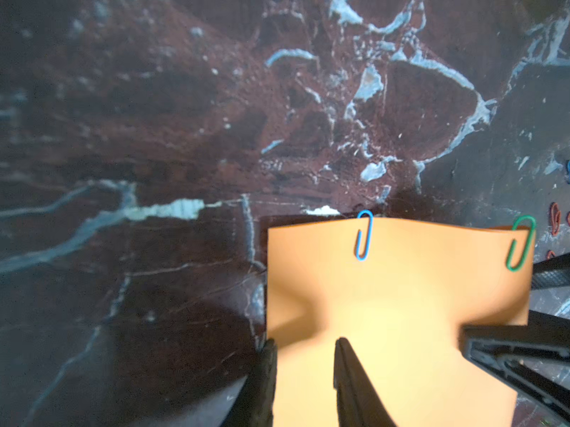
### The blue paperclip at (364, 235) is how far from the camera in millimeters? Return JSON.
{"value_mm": 99}

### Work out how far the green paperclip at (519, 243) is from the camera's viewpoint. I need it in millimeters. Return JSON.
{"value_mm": 84}

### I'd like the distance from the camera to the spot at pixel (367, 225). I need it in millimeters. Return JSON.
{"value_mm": 98}

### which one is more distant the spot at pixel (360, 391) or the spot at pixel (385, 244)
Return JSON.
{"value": "spot at pixel (385, 244)"}

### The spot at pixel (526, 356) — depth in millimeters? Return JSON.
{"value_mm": 86}

